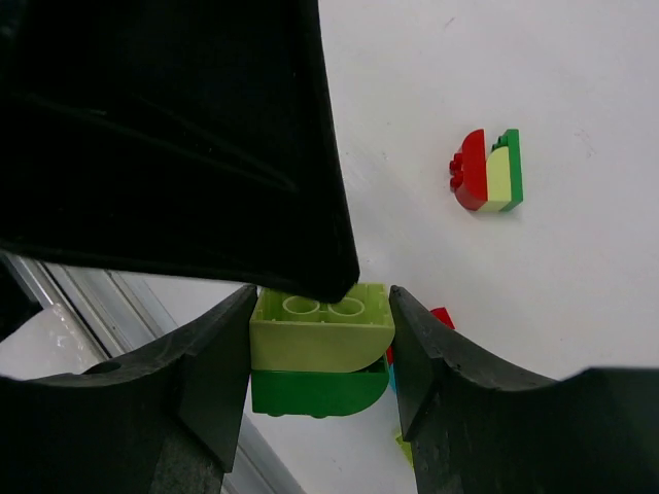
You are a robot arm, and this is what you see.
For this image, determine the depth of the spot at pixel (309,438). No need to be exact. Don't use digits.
Thirty-three centimetres.
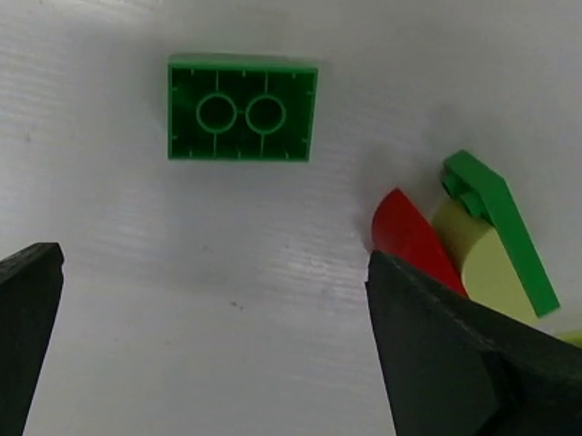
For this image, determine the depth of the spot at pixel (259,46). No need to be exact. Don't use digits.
Twenty centimetres.
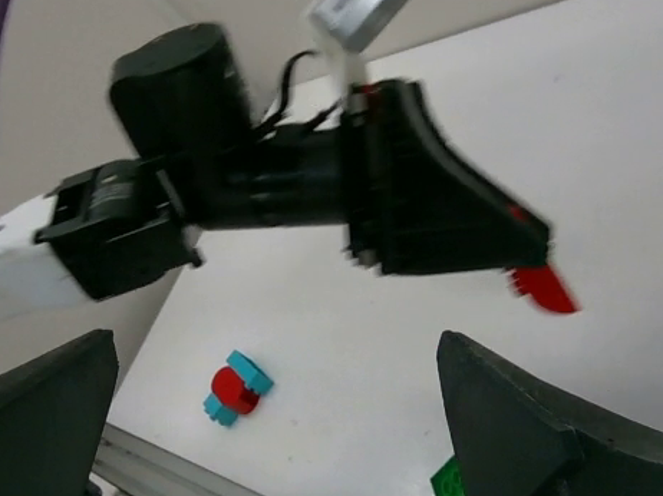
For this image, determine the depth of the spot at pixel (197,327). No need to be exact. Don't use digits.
Eighty-three centimetres.
